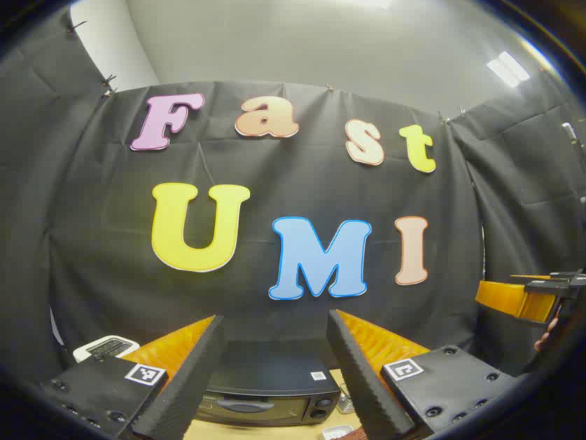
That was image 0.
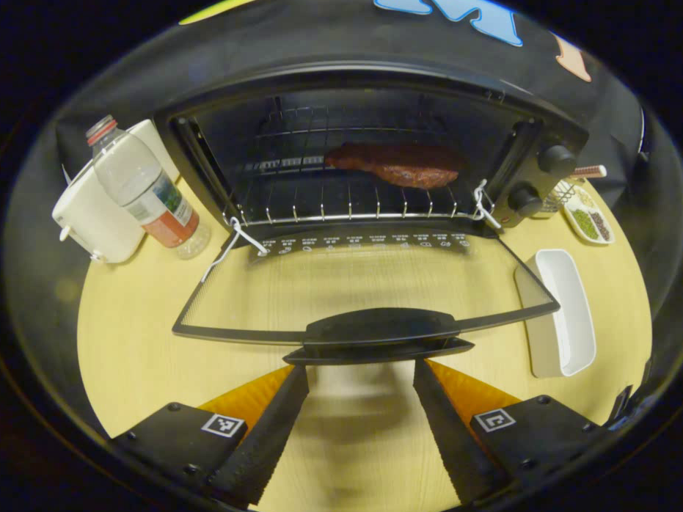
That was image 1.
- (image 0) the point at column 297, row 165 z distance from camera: 801mm
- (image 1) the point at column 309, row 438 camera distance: 140mm
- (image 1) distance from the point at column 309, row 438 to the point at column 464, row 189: 292mm
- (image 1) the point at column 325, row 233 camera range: 236mm
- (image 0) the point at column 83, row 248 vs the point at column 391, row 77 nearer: the point at column 83, row 248
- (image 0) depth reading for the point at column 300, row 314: 699mm
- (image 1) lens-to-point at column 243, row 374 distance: 171mm
